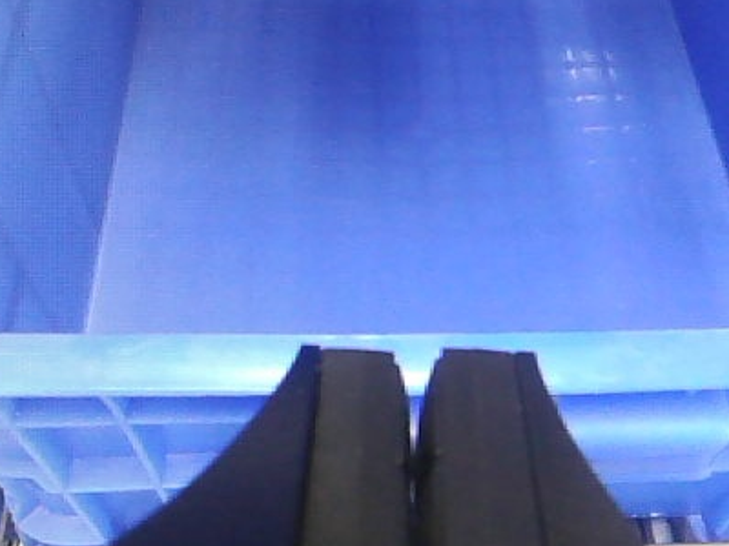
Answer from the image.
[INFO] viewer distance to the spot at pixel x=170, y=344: 0.204 m
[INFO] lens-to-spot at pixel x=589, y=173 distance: 0.427 m
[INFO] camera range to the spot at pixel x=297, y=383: 0.107 m
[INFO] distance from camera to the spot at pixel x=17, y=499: 0.290 m
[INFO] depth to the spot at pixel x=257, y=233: 0.402 m
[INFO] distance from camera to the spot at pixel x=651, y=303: 0.389 m
